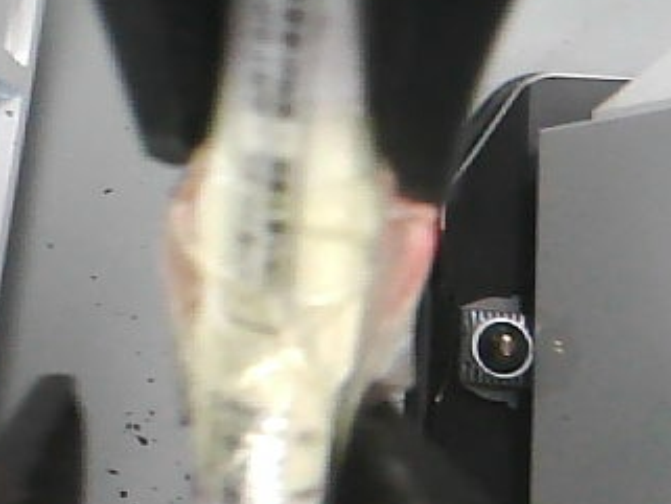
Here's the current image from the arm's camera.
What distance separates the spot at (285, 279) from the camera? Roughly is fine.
Estimated at 0.08 m.
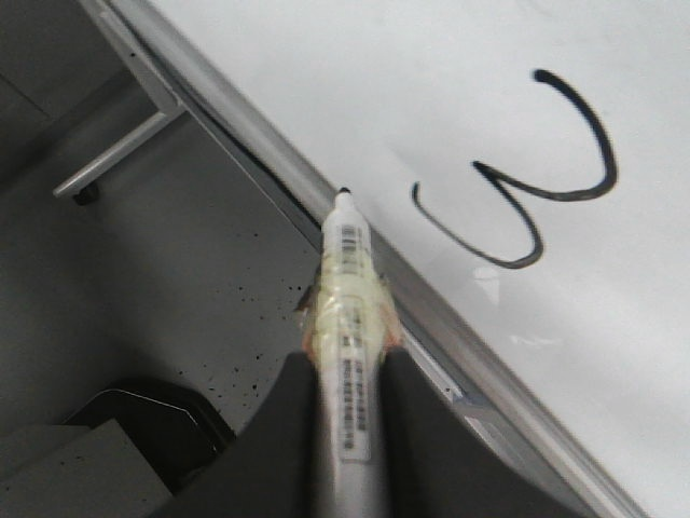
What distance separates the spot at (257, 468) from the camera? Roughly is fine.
Estimated at 0.07 m.
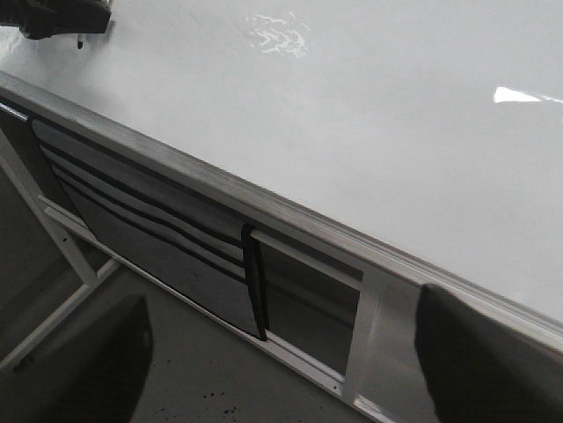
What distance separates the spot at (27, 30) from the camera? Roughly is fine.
Estimated at 0.34 m.
